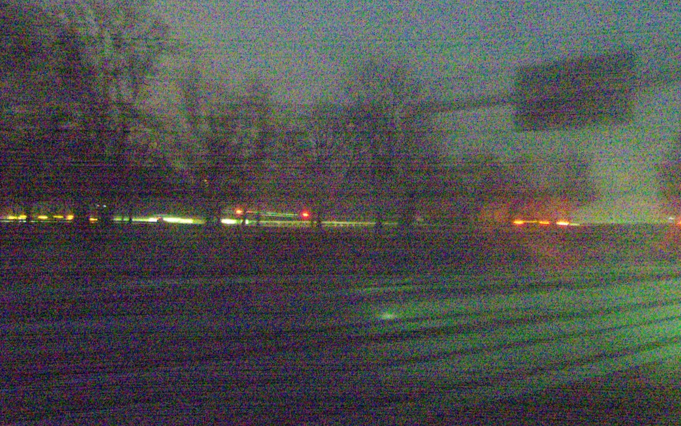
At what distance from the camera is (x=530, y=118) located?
2077 centimetres

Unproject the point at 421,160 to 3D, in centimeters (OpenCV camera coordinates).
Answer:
(630, -399, 4111)

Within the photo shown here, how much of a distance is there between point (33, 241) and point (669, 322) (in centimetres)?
4084

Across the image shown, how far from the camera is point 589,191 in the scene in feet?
205

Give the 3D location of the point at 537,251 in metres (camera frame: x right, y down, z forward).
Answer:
(11.70, 2.23, 31.70)

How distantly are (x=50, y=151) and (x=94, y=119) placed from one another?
5.97 meters

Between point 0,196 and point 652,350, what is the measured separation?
93.8ft

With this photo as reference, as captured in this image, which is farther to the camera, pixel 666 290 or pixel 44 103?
pixel 44 103

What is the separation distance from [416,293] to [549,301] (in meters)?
1.09

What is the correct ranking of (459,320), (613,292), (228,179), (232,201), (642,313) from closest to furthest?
(459,320)
(613,292)
(642,313)
(228,179)
(232,201)

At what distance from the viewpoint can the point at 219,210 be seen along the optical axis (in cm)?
2682

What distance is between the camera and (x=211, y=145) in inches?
1053

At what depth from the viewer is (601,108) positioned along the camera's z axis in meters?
19.3

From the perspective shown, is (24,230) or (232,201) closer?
(232,201)

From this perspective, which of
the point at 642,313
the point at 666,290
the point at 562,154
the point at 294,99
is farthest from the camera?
the point at 562,154

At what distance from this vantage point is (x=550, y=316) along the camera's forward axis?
343 cm

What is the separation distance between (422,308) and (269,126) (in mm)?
22671

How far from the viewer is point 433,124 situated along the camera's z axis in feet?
132

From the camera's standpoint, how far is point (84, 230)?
42997mm

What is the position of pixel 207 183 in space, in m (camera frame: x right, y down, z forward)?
(-7.15, -1.50, 26.68)

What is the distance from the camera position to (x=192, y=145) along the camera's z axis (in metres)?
22.5

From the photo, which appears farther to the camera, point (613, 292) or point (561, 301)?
point (613, 292)

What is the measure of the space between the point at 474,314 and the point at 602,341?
4.54 feet
